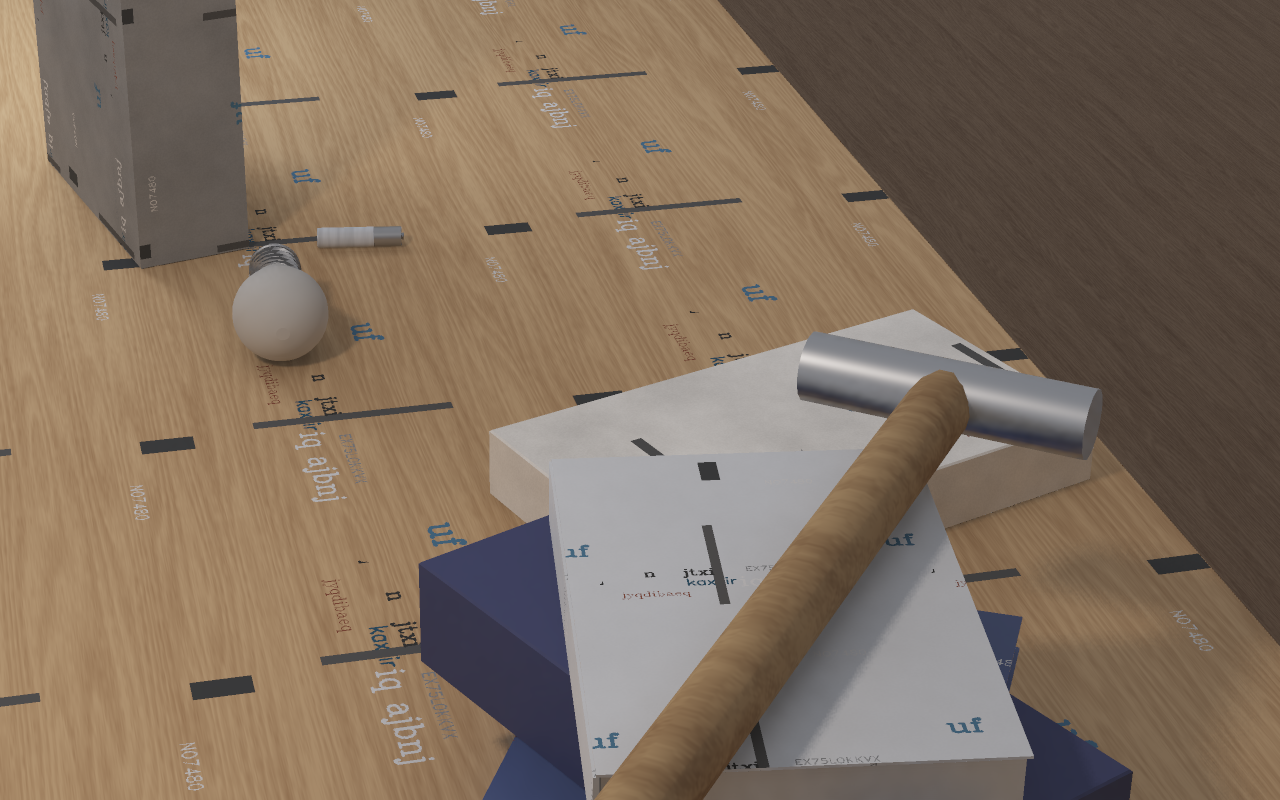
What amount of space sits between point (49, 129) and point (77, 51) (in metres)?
0.097

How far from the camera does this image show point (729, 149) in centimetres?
152.7

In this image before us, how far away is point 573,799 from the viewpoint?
900mm

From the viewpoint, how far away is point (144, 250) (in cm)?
136.5

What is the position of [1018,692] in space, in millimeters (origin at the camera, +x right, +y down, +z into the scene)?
(147, 114, 1038)

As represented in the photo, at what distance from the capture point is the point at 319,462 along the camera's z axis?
119.2cm

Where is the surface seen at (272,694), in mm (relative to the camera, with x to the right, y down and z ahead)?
(-142, 113, 1028)

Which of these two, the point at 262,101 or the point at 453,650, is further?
the point at 262,101

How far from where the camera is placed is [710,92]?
1.607 m

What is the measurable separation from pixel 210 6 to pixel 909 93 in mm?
2948

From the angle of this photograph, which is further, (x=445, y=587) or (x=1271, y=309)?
(x=1271, y=309)

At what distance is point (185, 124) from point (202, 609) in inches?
13.81

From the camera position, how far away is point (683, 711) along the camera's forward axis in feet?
2.569

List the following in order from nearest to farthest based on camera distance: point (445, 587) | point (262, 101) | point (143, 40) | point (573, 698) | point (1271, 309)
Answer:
point (573, 698) < point (445, 587) < point (143, 40) < point (262, 101) < point (1271, 309)

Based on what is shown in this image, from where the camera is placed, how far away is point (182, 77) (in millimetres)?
1335

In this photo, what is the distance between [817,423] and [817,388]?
167 millimetres

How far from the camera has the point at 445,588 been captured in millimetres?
942
